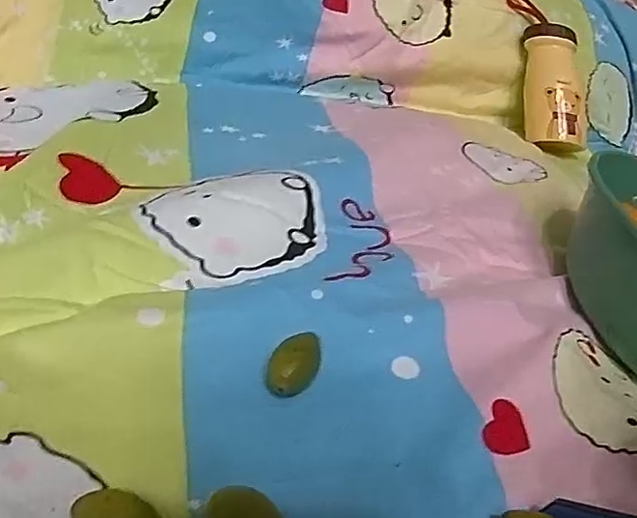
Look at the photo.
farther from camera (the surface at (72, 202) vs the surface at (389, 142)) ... The surface at (389, 142).
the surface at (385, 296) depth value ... 28.4 cm.
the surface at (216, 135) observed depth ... 43.2 cm.
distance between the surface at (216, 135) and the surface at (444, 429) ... 28.7 cm.
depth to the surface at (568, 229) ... 43.7 cm.
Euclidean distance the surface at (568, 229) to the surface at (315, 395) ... 29.6 cm.
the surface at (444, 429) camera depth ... 23.0 cm.
